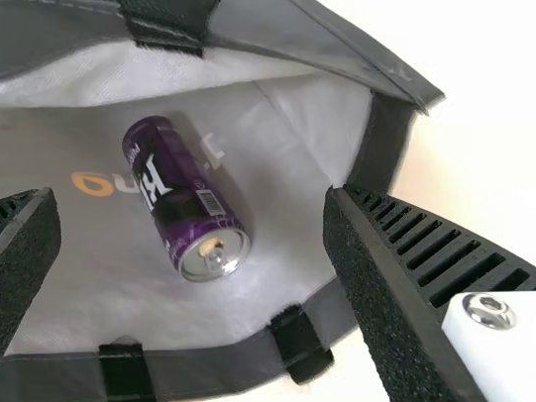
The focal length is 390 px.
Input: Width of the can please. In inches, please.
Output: approx. 2.0 in
